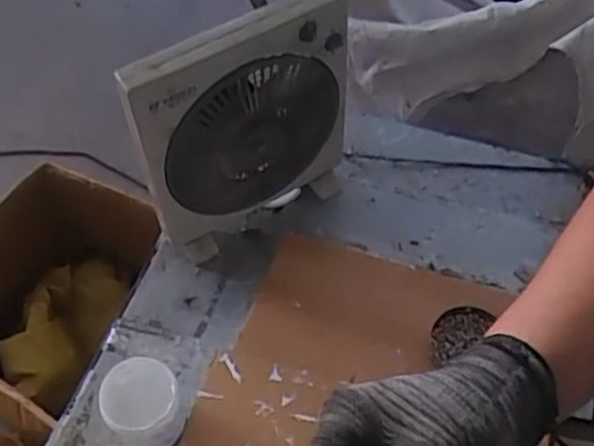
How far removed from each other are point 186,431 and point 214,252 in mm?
274

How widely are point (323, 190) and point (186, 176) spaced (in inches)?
10.48

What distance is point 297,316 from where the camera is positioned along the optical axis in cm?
100.7

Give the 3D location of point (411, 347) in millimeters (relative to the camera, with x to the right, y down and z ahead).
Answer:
(161, 176, 1006)

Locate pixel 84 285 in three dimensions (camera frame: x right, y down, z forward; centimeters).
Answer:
(-45.0, 13.2, 147.2)

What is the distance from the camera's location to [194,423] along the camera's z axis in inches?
36.40

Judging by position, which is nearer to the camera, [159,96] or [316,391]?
[159,96]

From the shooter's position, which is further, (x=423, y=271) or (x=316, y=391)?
(x=423, y=271)

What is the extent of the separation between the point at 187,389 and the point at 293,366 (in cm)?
14.9

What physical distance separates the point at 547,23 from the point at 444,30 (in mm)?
178

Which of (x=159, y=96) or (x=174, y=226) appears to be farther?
(x=174, y=226)

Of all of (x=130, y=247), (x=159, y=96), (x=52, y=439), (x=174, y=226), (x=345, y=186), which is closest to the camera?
(x=159, y=96)

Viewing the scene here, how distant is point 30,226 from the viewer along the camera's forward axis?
133.6cm

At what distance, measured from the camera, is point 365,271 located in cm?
105.4

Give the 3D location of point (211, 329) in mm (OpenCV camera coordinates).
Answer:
(-124, 153, 1007)

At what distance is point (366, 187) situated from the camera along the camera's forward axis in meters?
1.150

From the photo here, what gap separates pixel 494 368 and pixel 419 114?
1.012m

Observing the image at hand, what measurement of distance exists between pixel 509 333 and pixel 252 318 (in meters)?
0.634

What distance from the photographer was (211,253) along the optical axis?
1065 mm

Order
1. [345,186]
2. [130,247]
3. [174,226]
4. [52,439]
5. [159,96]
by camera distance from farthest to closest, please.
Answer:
1. [130,247]
2. [345,186]
3. [174,226]
4. [52,439]
5. [159,96]

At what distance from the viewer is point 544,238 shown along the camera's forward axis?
1.103 meters

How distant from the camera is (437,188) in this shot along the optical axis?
1130mm

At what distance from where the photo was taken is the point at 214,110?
882 mm
